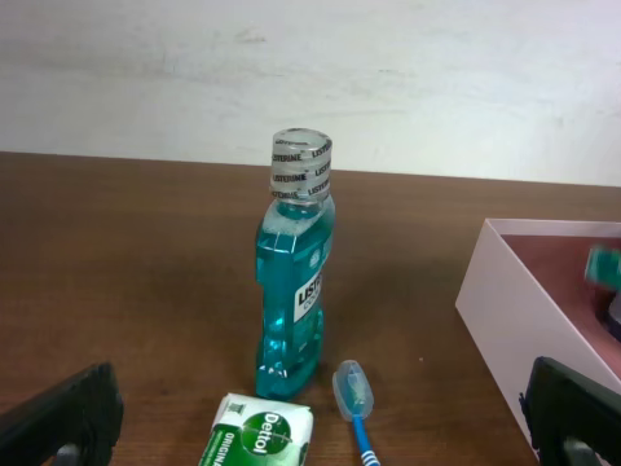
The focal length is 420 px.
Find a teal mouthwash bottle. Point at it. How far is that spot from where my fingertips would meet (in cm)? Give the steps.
Where the fingertips would meet: pixel (323, 382), depth ≈ 9.5 cm
Teal mouthwash bottle: pixel (298, 220), depth ≈ 22.4 cm
Forward = object depth - fingertip depth = 22.4 - 9.5 = 12.9 cm
Right of the fingertips ≈ -1.5 cm
Down from the fingertips ≈ -4.1 cm
Distance = sqrt(forward^2 + right^2 + down^2) = sqrt(12.9^2 + (-1.5)^2 + (-4.1)^2) = 13.6 cm
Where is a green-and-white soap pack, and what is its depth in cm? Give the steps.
Location: (261, 429)
Edges: (213, 429), (309, 445)
Size in pixels = sqrt((309 - 213)^2 + (445 - 429)^2) = 97 px
Real size ≈ 5.3 cm
Distance from the camera = focal length * real size / size in pixels = 420 * 5.3 / 97 = 22.9 cm
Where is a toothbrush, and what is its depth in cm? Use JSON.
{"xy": [349, 386], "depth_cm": 27.5}
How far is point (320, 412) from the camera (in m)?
0.28
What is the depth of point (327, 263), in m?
0.43
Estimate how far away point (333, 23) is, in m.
0.53
